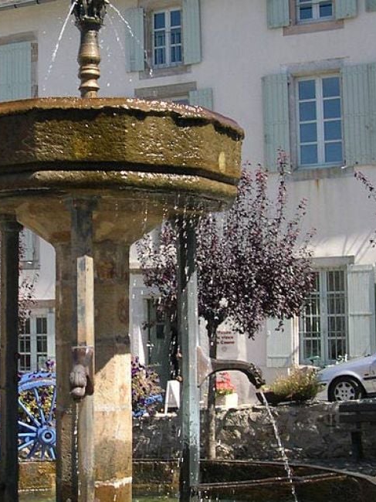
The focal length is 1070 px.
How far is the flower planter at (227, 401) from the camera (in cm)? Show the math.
Edges: (215, 403), (238, 399)
Physical size ~ 35.4 cm
Size in pixels = sqrt((238 - 215)**2 + (403 - 399)**2) = 23 px
Depth = focal length * physical size / size in pixels = 1070 * 35.4 / 23 = 1646.9 cm
